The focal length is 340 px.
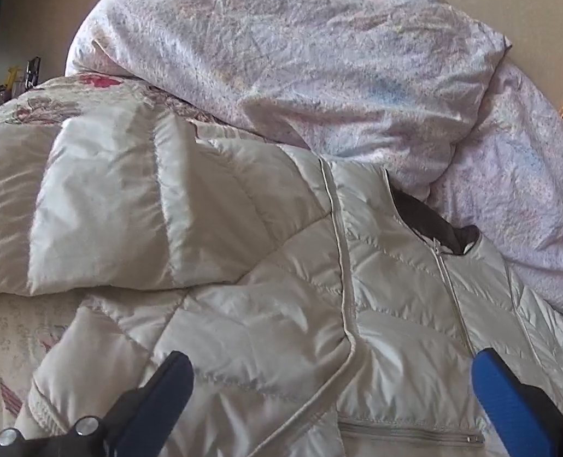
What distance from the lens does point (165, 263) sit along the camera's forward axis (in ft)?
0.629

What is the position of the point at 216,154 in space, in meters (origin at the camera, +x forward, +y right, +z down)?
(0.323, -0.065, -0.073)

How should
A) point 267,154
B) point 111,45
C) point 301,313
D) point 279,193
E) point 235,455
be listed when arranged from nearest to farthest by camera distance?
point 235,455, point 301,313, point 279,193, point 267,154, point 111,45

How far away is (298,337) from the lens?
18.4 cm

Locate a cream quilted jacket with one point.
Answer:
(315, 396)

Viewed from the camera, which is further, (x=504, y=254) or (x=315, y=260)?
(x=504, y=254)

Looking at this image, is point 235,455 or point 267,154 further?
point 267,154

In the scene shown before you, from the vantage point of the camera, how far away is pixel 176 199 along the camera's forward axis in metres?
0.215

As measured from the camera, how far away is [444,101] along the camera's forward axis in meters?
0.415

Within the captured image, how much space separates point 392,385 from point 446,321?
0.442ft

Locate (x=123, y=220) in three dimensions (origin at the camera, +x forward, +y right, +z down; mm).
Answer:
(191, -98, -7)

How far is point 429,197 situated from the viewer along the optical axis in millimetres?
471

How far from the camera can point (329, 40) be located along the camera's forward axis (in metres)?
0.413

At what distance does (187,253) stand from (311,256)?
0.106 meters

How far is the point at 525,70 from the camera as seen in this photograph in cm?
46.5

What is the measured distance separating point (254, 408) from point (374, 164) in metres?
0.356

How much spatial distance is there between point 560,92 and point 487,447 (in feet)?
2.219

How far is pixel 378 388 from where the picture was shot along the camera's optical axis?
0.171 metres
